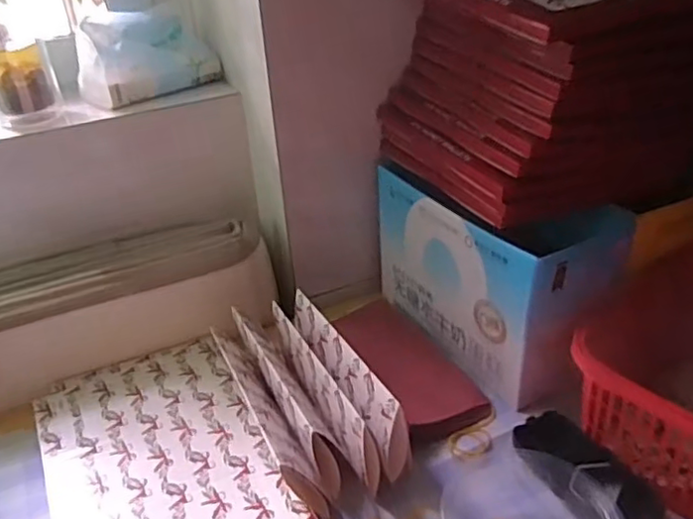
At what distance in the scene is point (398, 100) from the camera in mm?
602

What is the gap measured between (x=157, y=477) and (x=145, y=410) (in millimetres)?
80

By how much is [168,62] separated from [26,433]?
38.4 centimetres

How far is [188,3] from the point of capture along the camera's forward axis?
0.70 m

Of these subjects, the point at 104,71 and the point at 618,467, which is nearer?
the point at 618,467

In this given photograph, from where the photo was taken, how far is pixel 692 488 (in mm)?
439

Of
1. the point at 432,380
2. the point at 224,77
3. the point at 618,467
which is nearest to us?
the point at 618,467

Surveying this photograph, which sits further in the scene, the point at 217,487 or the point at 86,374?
the point at 86,374

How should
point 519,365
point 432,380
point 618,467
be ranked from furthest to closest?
point 432,380
point 519,365
point 618,467

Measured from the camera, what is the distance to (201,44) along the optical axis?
67.7cm

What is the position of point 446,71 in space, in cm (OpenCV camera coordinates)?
(8.8, -16.6, 55.7)

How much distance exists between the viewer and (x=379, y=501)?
1.573 ft

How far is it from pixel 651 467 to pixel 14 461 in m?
0.52

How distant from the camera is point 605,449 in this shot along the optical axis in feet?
1.57

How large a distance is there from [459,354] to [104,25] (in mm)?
479

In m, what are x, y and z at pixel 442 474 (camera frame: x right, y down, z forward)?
(0.076, 0.173, 0.491)

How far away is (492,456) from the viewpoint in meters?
0.51

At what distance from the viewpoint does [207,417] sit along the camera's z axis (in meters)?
0.54

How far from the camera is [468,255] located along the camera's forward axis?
0.53 metres

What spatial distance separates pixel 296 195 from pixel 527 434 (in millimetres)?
397

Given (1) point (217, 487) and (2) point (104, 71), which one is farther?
(2) point (104, 71)

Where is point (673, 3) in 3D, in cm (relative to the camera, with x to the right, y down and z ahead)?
(24.9, -19.5, 48.7)

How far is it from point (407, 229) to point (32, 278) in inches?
14.27
